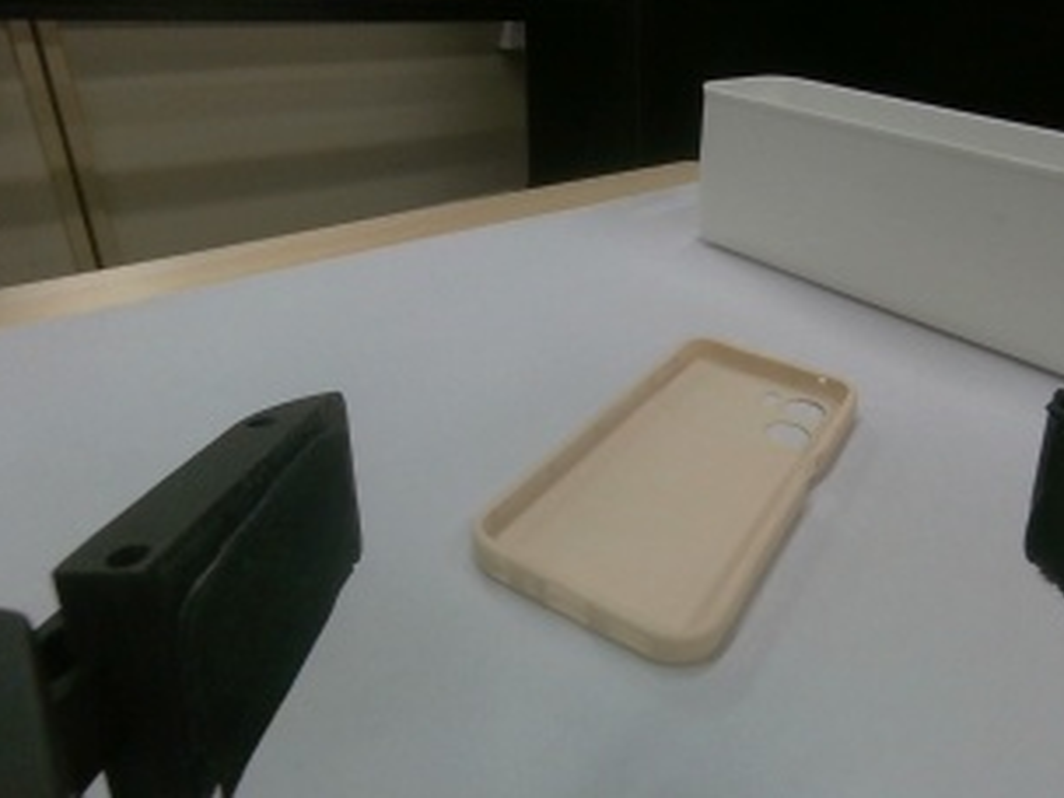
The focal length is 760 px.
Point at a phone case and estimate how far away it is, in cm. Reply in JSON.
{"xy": [635, 533], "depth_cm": 24.7}
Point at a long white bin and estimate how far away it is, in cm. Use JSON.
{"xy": [1041, 239], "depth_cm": 34.3}
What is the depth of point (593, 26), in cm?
137.8
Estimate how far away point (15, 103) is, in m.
1.14
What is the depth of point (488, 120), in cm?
179.2
